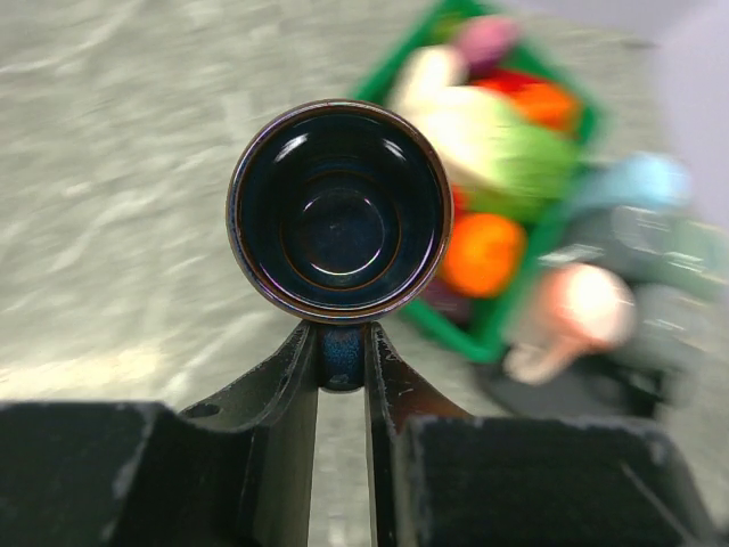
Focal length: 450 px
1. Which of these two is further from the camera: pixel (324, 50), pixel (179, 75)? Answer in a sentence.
Of the pair pixel (324, 50) and pixel (179, 75), the one farther out is pixel (324, 50).
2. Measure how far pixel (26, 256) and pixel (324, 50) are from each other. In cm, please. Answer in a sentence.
Between pixel (26, 256) and pixel (324, 50), the distance is 35.6 cm.
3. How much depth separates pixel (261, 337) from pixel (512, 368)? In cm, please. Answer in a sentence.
The depth gap between pixel (261, 337) and the farther pixel (512, 368) is 7.4 cm.
